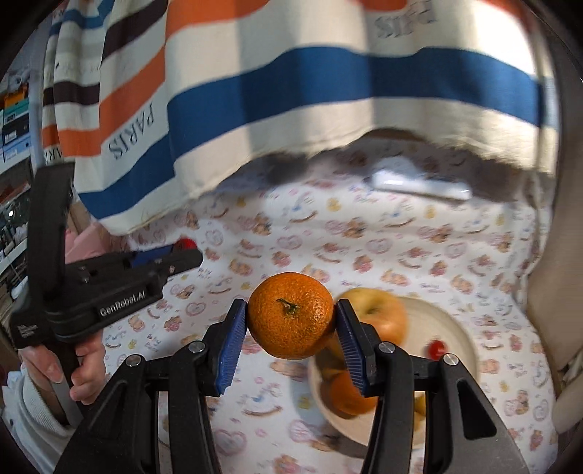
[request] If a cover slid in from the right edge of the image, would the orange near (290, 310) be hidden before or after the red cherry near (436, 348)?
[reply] after
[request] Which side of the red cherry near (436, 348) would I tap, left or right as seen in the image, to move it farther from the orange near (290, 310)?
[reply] left
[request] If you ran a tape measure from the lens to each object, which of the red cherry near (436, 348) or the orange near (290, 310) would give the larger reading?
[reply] the red cherry
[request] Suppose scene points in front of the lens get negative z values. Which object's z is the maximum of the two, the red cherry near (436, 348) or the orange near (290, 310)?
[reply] the orange
